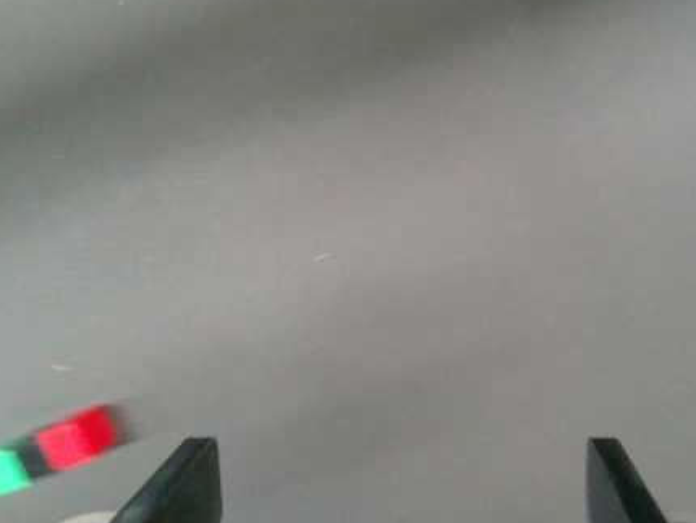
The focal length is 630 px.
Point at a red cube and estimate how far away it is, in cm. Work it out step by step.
Pixel: (73, 441)
Edge pixels: (69, 418), (87, 460)
Apparent size = sqrt((87 - 69)^2 + (460 - 418)^2) = 46 px
Actual size ≈ 3.8 cm
Depth = focal length * actual size / apparent size = 630 * 3.8 / 46 = 52.0 cm
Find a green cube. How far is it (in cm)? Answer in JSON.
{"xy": [0, 471], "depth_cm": 54.4}
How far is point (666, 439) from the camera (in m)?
0.490
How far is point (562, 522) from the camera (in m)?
0.513
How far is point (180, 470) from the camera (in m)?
0.132
